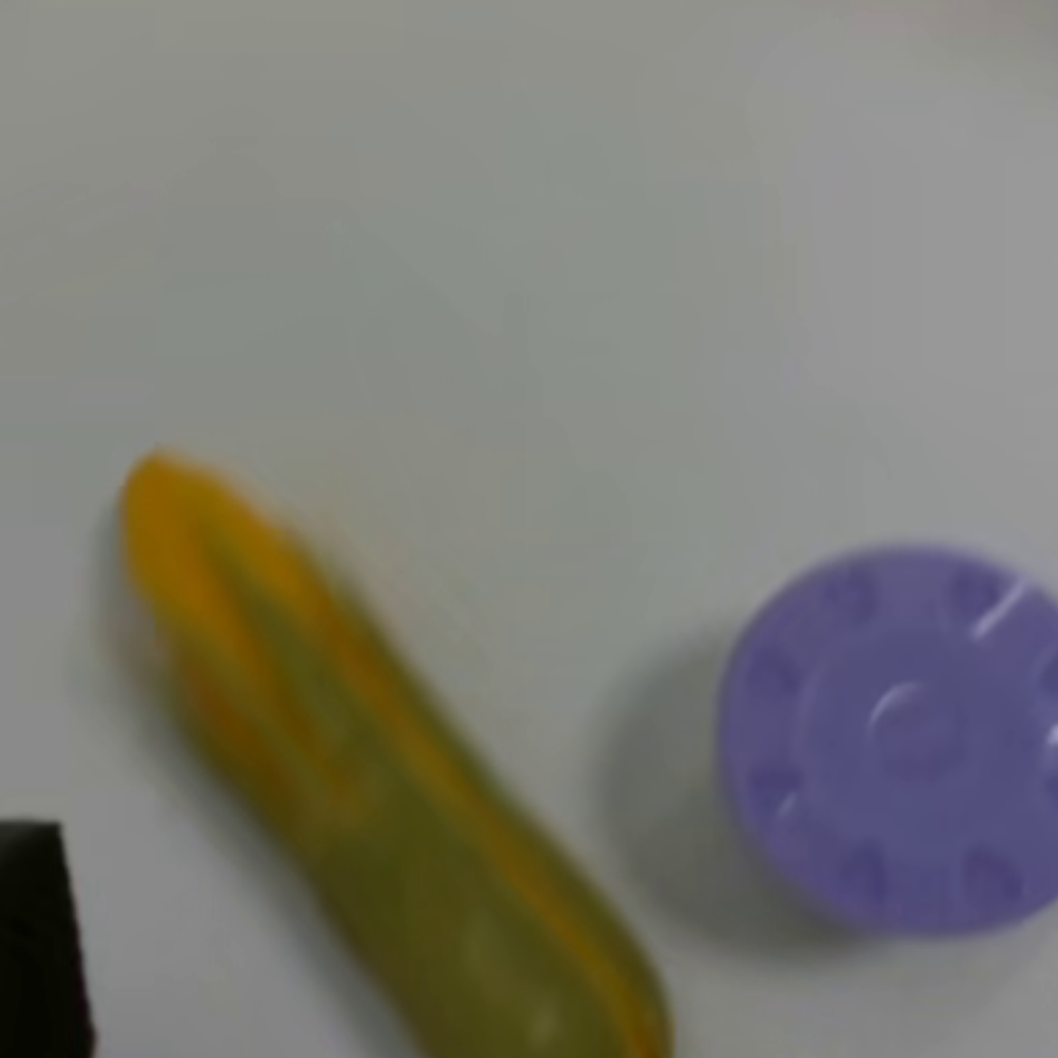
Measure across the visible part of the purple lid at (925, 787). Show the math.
Real size ≈ 6.5 cm
Edge pixels: (925, 549), (925, 931)
Size in the image = 931 − 549 = 382 px
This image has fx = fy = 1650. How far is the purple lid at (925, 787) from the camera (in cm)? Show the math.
Depth = focal length × real size / size in the image = 1650 × 6.5 / 382 = 28.1 cm
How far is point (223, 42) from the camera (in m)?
0.437
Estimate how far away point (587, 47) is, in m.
0.415
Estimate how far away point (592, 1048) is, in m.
0.313
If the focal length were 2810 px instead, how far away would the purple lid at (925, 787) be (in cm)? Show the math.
Depth = focal length × real size / size in the image = 2810 × 6.5 / 382 = 47.8 cm
